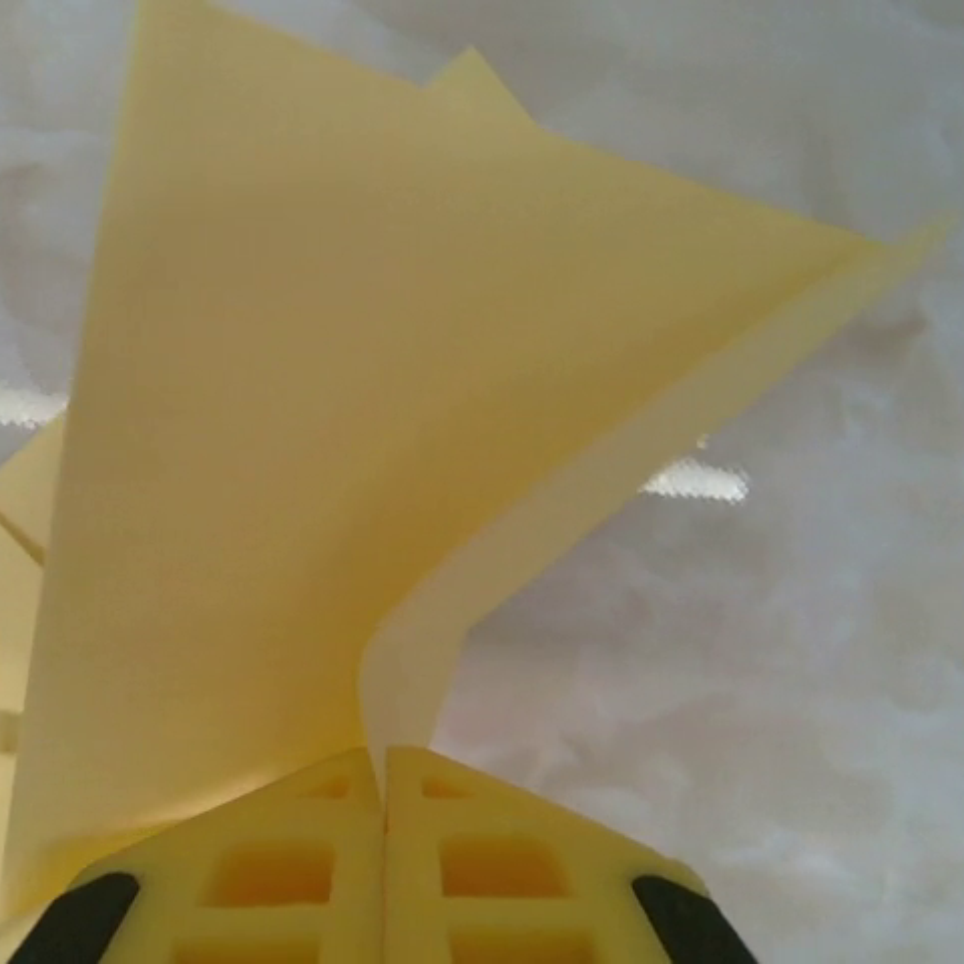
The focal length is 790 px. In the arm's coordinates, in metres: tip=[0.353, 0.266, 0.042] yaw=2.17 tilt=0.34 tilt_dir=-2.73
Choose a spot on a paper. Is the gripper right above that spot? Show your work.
Paper: at (404, 330)
Spot straight below the gripper: (374, 690)
Offset right in the image ≈ 0.005 m
Offset up in the image ≈ 0.056 m
Image right, in the arm's axes = (cos(yaw), sin(yaw)) = (cos(2.17), sin(2.17)) = (-0.564, 0.826)
Image up, in the arm's axes = (-sin(yaw), cos(yaw)) = (-0.826, -0.564)
Move = offset right · image right + offset up · image up = 0.005 · (-0.564, 0.826) + 0.056 · (-0.826, -0.564) = (-0.049, -0.027) m
Target = tip + move = (0.353, 0.266) + (-0.049, -0.027) = (0.304, 0.239) m
Distance to move = √((-0.049)² + (-0.027)²) = 0.056 m
Lined up (within 0.02 m)? 0.056 ≥ 0.02, so no
